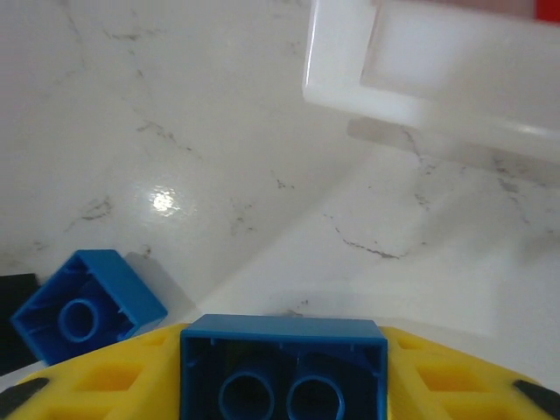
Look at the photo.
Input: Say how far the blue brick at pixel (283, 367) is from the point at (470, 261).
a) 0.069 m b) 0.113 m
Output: a
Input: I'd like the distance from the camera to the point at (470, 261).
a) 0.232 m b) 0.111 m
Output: b
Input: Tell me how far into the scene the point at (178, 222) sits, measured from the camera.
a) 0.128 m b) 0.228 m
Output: a
